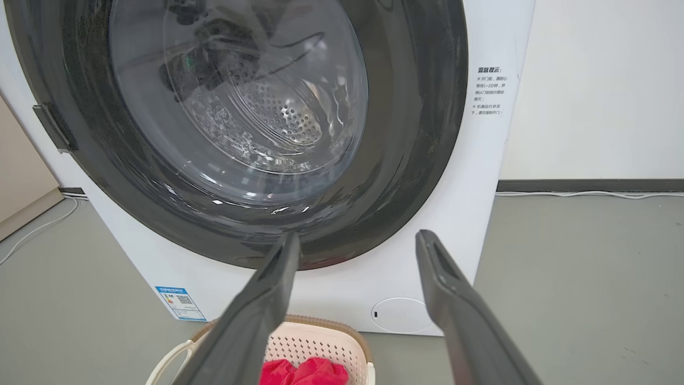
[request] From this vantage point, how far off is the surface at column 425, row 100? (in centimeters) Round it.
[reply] Maybe 30 cm.
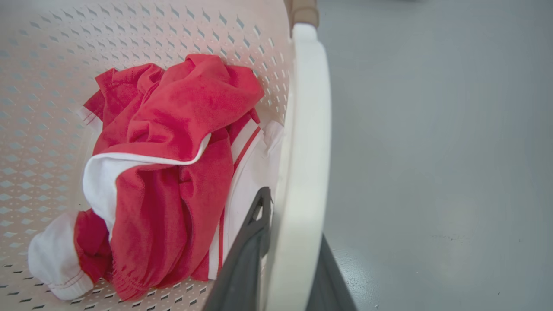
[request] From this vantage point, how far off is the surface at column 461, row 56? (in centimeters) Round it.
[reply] Maybe 21 cm.
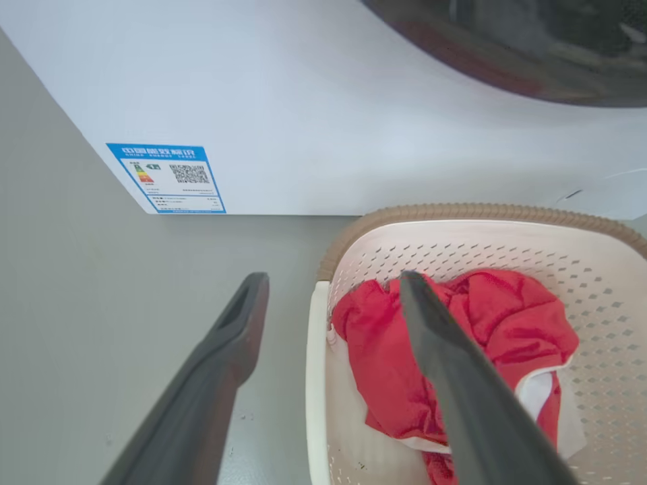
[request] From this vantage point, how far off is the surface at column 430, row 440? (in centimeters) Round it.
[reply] Maybe 27 cm.
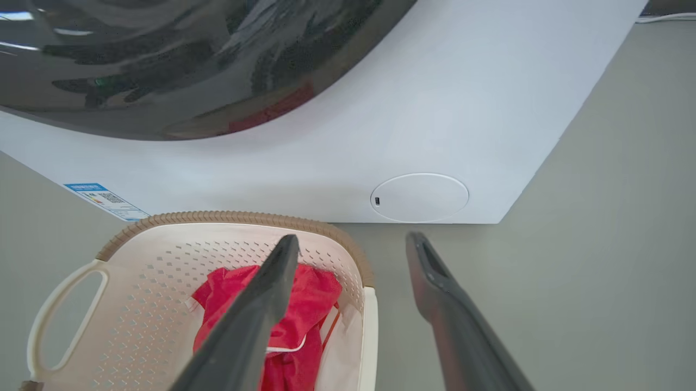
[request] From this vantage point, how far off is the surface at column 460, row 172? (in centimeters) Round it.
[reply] Maybe 28 cm.
